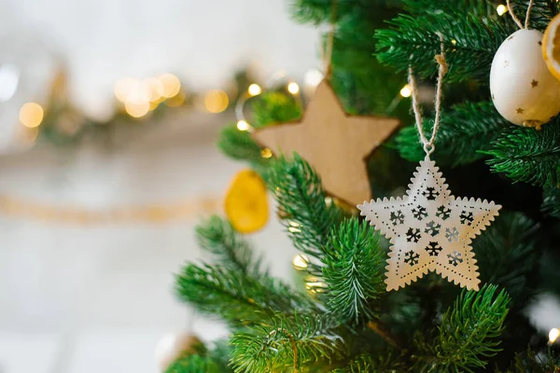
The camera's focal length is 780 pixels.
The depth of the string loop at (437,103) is four hundred fifty-six millimetres.
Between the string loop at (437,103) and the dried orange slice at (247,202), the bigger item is the string loop.
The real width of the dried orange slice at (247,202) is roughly thirty-four millimetres.
